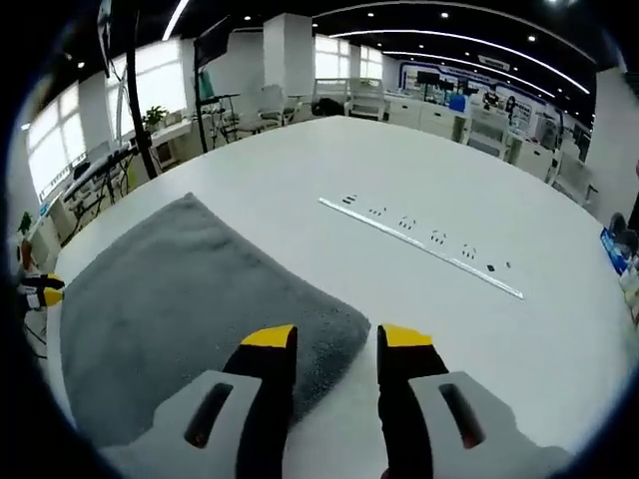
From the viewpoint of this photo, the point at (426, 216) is 0.26 m away.
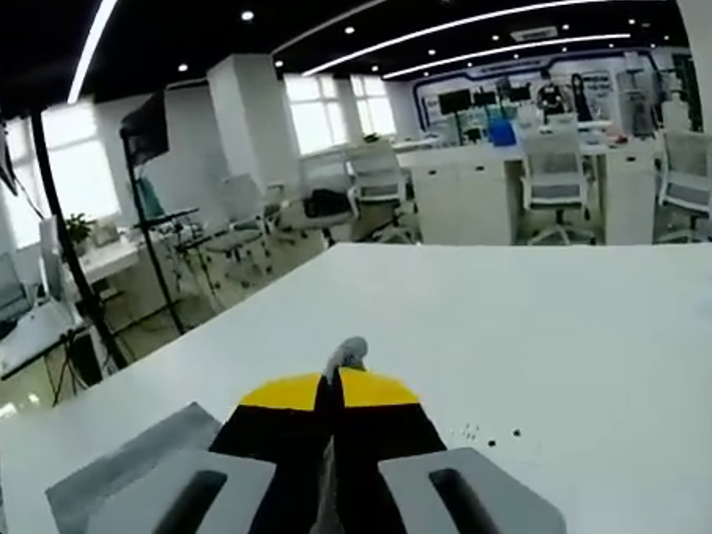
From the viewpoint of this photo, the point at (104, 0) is 1.34 m away.
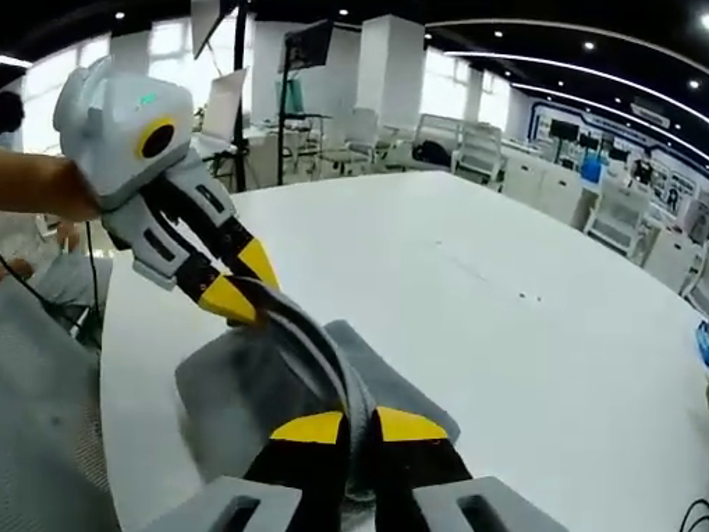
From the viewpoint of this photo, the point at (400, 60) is 3.75 m away.
